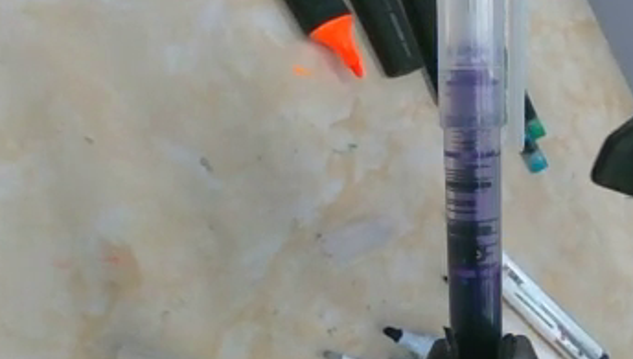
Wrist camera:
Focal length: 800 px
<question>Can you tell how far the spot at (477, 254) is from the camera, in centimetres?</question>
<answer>13.6 cm</answer>
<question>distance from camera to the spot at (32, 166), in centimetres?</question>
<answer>28.8 cm</answer>
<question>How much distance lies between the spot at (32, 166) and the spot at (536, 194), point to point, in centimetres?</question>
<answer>27.6 cm</answer>
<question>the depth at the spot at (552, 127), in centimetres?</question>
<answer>49.3 cm</answer>
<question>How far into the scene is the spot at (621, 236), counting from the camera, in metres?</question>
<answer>0.497 m</answer>
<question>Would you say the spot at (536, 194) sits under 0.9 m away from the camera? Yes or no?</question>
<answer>Yes</answer>
